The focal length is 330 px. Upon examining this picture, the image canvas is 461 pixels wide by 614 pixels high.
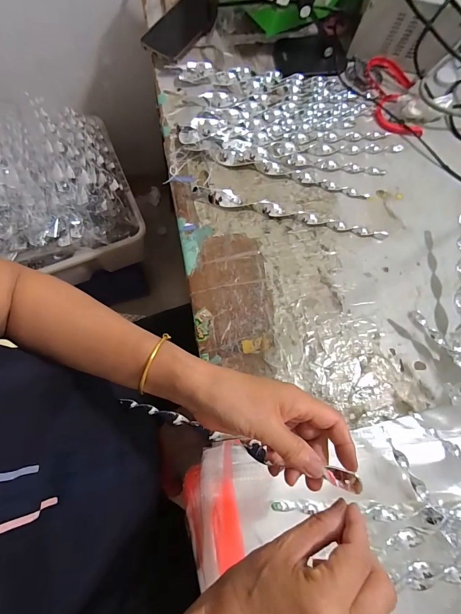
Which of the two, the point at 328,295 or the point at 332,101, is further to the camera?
the point at 332,101

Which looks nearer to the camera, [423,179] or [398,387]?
[398,387]

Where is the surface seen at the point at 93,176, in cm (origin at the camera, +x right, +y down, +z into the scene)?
(-30.7, -28.7, 72.7)

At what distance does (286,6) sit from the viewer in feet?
1.727

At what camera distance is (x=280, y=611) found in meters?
0.188

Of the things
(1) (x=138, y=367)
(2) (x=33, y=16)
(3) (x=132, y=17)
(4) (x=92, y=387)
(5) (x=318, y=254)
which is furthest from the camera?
(3) (x=132, y=17)

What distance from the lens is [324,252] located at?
0.494 m

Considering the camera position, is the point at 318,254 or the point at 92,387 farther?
the point at 318,254

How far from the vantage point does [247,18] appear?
1.906ft

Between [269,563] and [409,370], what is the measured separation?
32.8 centimetres

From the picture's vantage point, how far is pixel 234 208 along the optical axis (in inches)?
19.62

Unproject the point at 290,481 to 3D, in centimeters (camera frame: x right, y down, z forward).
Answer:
(5.0, 14.9, 27.5)

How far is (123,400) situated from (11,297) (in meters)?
0.179

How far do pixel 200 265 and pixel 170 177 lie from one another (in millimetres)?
154

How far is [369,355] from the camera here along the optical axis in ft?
1.474

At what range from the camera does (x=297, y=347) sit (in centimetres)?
44.4

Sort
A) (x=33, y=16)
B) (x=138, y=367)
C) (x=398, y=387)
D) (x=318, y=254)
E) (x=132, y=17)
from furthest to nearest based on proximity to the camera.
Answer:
(x=132, y=17) > (x=33, y=16) > (x=318, y=254) > (x=398, y=387) > (x=138, y=367)

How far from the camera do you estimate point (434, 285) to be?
49.2 centimetres

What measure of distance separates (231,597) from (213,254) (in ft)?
1.253

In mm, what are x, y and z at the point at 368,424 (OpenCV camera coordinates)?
(173, 150, 417)

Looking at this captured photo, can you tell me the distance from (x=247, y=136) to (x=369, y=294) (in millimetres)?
302

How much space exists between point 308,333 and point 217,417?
0.235m

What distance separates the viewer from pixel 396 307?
0.474 m
